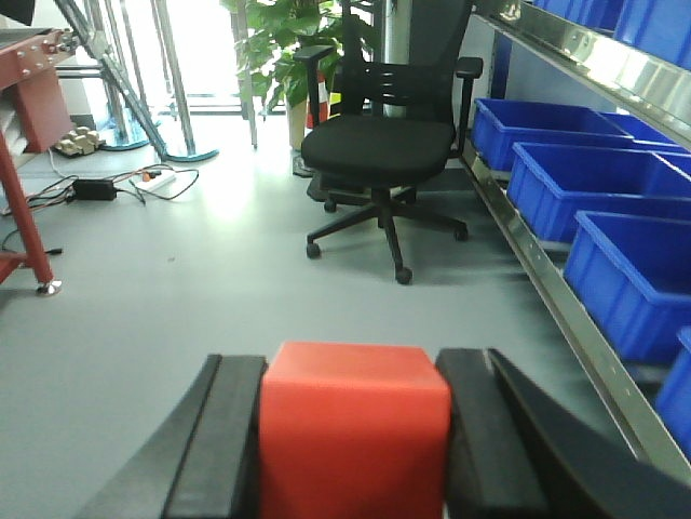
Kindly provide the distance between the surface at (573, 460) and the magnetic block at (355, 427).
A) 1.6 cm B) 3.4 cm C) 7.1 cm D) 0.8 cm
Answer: B
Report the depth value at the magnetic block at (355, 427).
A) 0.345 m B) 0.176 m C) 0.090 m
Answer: C
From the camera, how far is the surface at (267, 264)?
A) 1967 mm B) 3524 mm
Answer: A
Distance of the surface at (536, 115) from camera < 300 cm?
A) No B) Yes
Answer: B
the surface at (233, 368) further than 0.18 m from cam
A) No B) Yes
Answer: A
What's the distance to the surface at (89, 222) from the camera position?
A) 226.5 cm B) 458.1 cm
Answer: A
